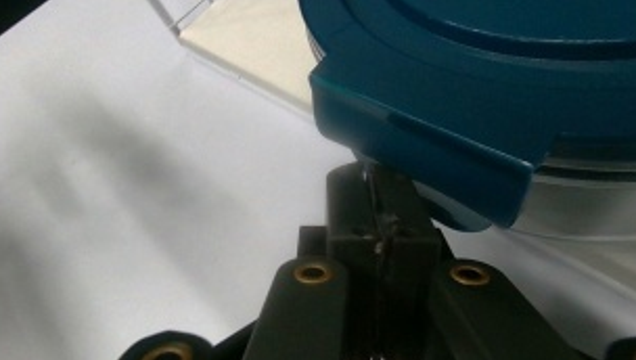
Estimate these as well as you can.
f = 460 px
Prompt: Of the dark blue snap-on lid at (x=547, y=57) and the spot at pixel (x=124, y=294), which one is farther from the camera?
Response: The spot at pixel (x=124, y=294)

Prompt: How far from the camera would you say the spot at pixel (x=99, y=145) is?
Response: Roughly 9.9 inches

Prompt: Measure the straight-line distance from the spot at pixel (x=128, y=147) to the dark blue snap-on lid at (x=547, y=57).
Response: Roughly 8.4 inches

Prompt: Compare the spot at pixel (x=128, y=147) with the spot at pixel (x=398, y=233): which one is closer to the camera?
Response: The spot at pixel (x=398, y=233)

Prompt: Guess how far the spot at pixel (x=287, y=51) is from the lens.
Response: Roughly 8.7 inches

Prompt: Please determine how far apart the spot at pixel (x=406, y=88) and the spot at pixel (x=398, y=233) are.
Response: Roughly 1.1 inches

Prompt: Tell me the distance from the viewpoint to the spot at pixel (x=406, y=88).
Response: Roughly 3.3 inches

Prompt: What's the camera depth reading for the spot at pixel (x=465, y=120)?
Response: Roughly 3.0 inches

